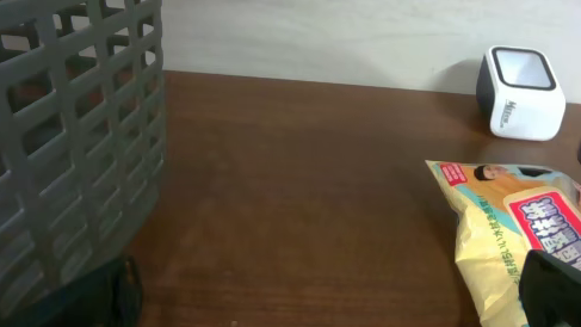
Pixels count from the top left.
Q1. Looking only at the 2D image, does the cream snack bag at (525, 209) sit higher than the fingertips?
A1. Yes.

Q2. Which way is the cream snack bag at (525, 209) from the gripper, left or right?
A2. Right.

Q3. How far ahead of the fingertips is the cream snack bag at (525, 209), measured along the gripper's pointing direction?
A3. Around 18.3 centimetres.

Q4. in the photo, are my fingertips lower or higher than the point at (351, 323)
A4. Higher.

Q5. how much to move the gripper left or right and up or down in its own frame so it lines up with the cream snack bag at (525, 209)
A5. Right 15.4 centimetres; down 11.7 centimetres.

